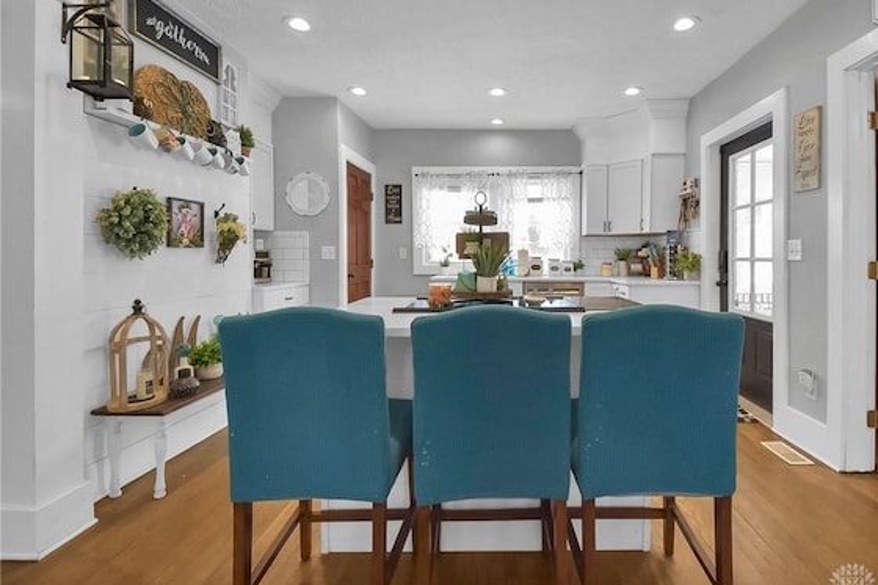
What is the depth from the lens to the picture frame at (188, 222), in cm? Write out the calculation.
Opposite edges: (185, 198), (185, 248)
True size parallel to the image plane ≈ 29.4 cm
Size in the image = 248 − 198 = 50 px
Focal length ≈ 480 px
Distance = focal length × true size / size in the image = 480 × 29.4 / 50 = 282.2 cm
